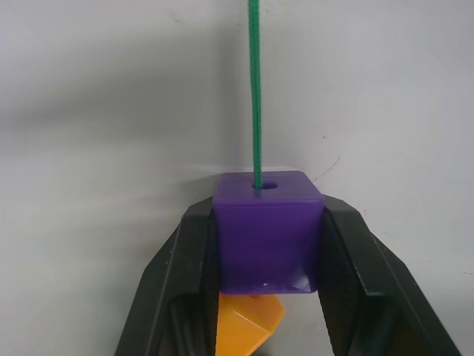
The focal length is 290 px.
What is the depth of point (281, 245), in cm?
7.7
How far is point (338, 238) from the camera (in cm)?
6.6
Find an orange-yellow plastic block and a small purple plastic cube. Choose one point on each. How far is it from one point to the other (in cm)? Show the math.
Orange-yellow plastic block: pixel (249, 324), depth: about 9.5 cm
Small purple plastic cube: pixel (269, 231), depth: about 7.6 cm
Offset in the image plane: about 3.5 cm
Depth offset = 9.5 - 7.6 = 1.9 cm
Distance = sqrt(offset in the image plane^2 + depth offset^2) = sqrt(3.5^2 + 1.9^2) = 4.0 cm
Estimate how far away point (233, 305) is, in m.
0.096
